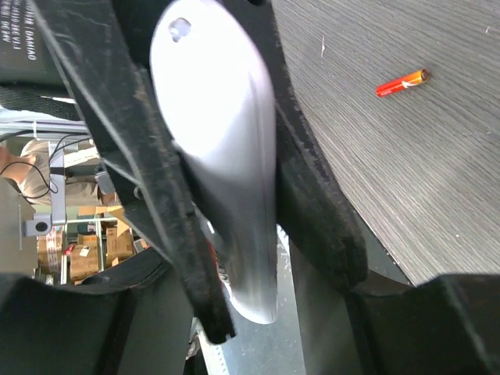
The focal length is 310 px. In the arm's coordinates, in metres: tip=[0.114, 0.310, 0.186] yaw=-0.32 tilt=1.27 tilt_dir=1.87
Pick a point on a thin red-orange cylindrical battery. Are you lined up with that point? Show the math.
Thin red-orange cylindrical battery: at (417, 77)
Going straight down, the gripper lands at: (446, 214)
Gap right in the image ≈ -0.013 m
Gap up in the image ≈ 0.105 m
Image right, in the arm's axes = (cos(yaw), sin(yaw)) = (cos(-0.32), sin(-0.32)) = (0.949, -0.315)
Image up, in the arm's axes = (-sin(yaw), cos(yaw)) = (0.315, 0.949)
Move = gap right * image right + gap up * image up = -0.013 * (0.949, -0.315) + 0.105 * (0.315, 0.949) = (0.021, 0.104) m
Target = tip + move = (0.114, 0.310) + (0.021, 0.104) = (0.135, 0.414) m
Length of the move = sqrt(0.021^2 + 0.104^2) = 0.106 m
Lined up (within 0.02 m)? 0.106 >= 0.02, so no
